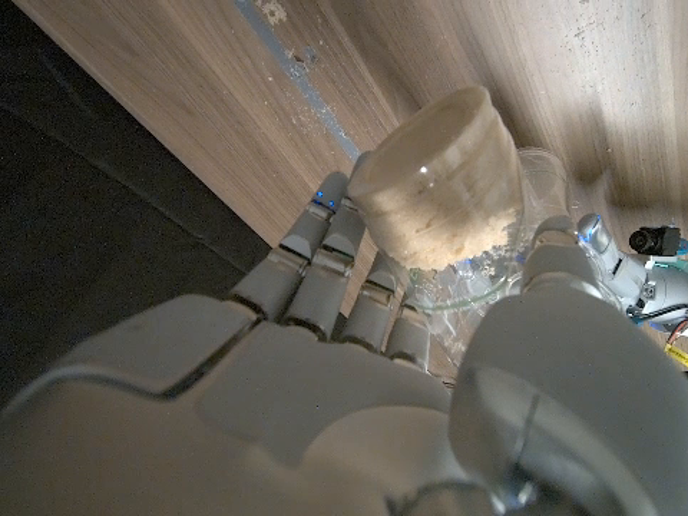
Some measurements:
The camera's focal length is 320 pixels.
- How far into the scene is the spot at pixel (113, 232), counting from the camera, in metres? A rough figure will do. Leave out the unit.
= 0.49
- What's the depth of the spot at pixel (86, 45) in this frame, in metres? A rough figure will do. Leave out the unit.
= 0.49
- Which one is deeper in the image, the spot at pixel (52, 145) or the spot at pixel (685, 224)?
= spot at pixel (52, 145)
- Of the spot at pixel (148, 294) and the spot at pixel (258, 198), which lies nearer to the camera?
= spot at pixel (148, 294)
- Is the spot at pixel (678, 115) less than 0.16 metres from the camera?
= nope
